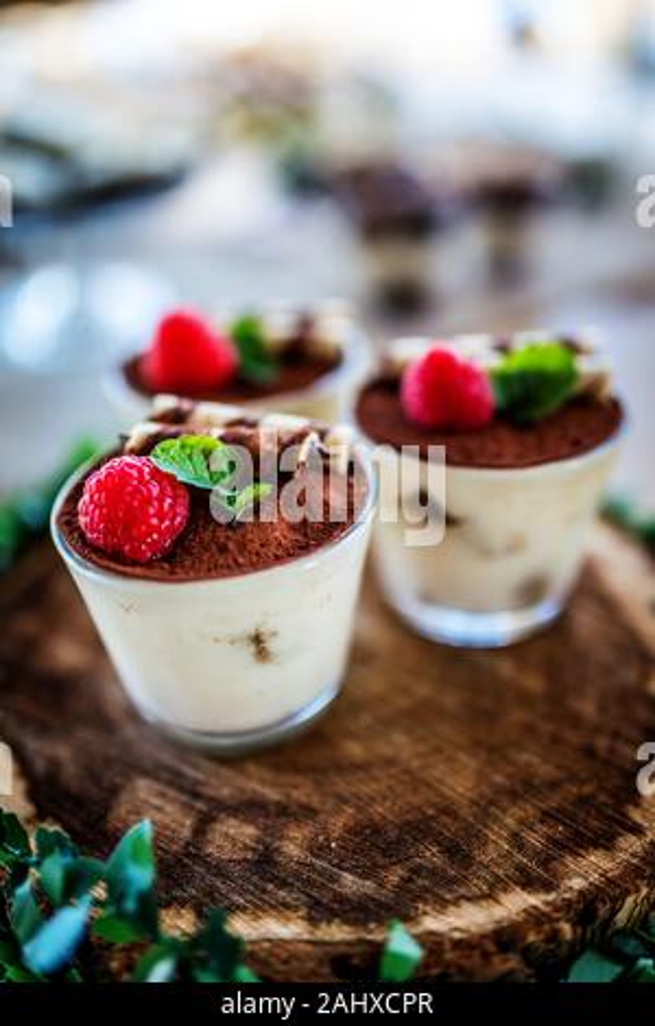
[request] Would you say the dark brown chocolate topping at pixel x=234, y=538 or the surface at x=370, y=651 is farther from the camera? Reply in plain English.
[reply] Between the dark brown chocolate topping at pixel x=234, y=538 and the surface at x=370, y=651, the one lying at greater depth is the surface at x=370, y=651.
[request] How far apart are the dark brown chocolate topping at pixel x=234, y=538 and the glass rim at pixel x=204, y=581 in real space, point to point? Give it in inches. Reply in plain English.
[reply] The glass rim at pixel x=204, y=581 lies at a distance from the dark brown chocolate topping at pixel x=234, y=538 of about 0.5 in.
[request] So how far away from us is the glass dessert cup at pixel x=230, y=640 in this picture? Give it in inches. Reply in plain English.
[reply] Seen from the camera, the glass dessert cup at pixel x=230, y=640 lies at a depth of 13.4 in.
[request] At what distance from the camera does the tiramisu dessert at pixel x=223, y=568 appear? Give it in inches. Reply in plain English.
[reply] Seen from the camera, the tiramisu dessert at pixel x=223, y=568 lies at a depth of 13.0 in.
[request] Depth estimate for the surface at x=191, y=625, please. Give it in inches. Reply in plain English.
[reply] The camera sees the surface at x=191, y=625 at a depth of 13.2 in.
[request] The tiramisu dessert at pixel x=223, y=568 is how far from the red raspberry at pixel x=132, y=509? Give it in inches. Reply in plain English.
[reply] A string stretched from the red raspberry at pixel x=132, y=509 to the tiramisu dessert at pixel x=223, y=568 would measure 0.9 in.
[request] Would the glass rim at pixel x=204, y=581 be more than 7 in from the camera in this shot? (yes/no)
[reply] yes
